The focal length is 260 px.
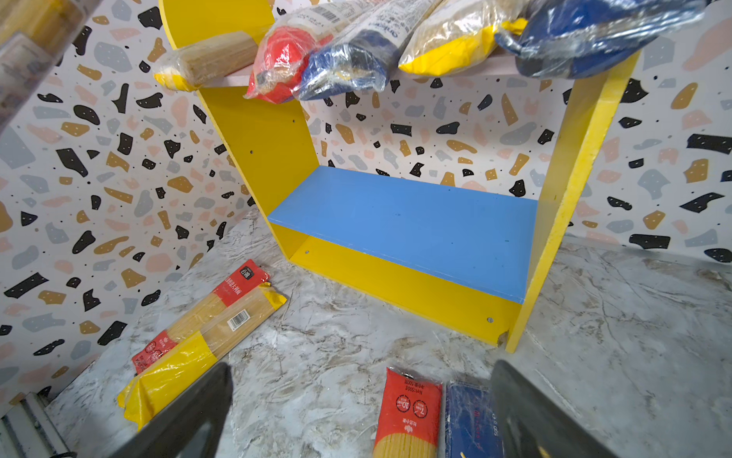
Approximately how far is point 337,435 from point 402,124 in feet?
1.886

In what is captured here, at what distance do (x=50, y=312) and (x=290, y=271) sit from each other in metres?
0.496

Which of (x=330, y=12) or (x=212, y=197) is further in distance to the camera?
(x=212, y=197)

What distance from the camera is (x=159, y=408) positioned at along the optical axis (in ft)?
1.508

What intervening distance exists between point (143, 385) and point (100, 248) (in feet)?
1.137

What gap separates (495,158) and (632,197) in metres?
0.244

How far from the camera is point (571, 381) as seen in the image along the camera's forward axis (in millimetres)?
395

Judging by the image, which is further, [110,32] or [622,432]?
[110,32]

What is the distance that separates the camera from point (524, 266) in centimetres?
37.6

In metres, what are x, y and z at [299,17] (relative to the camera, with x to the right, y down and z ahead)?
(-0.064, -0.190, 0.248)

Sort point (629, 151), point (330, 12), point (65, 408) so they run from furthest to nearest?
point (65, 408), point (629, 151), point (330, 12)

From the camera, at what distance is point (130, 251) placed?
2.127ft

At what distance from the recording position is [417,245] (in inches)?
17.15

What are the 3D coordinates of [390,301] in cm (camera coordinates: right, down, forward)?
(4.8, 13.5, 52.5)

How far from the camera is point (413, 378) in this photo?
0.412 meters

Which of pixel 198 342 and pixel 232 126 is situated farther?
pixel 198 342

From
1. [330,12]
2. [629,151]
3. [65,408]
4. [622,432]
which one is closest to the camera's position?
[330,12]

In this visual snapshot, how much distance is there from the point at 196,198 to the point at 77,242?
26.5cm

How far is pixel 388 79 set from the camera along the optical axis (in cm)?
19.2

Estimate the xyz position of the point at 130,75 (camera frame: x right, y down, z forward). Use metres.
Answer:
(-0.543, -0.332, 0.591)

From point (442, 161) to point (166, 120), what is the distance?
71.0 cm

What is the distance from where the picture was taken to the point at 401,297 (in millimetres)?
527

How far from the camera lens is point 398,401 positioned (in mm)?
386
